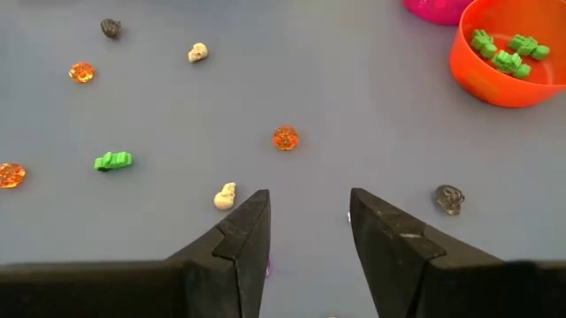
Relative to the gripper, how far over to the left or right is the orange bowl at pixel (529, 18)?
23.8 cm to the right

Is the orange bowl beyond where the jaws end up after a 12 cm advance along their pointing direction?
Yes

In the tool frame, what's the up-or-down component of the offset to the orange bowl from the tool axis?
8.7 cm up

